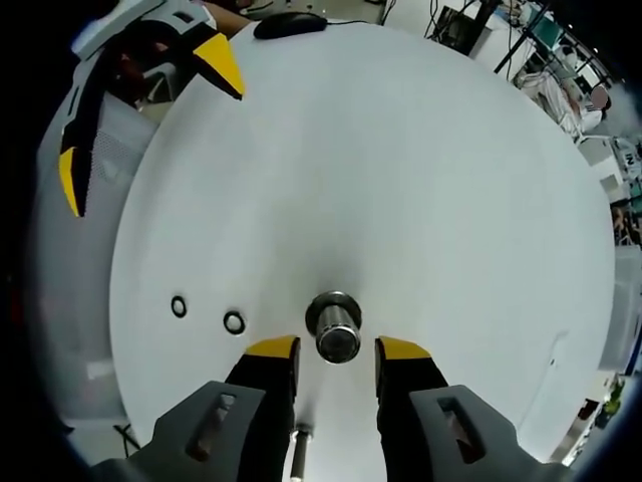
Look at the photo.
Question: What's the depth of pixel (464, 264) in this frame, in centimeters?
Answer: About 14.9 cm.

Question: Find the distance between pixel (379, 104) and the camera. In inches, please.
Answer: Maybe 6.6 in.

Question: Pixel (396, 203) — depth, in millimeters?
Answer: It's about 155 mm away.

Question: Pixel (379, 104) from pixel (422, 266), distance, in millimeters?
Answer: approx 154 mm

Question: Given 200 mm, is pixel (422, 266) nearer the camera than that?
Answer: Yes.

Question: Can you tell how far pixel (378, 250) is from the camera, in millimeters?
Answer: It's 150 mm away.

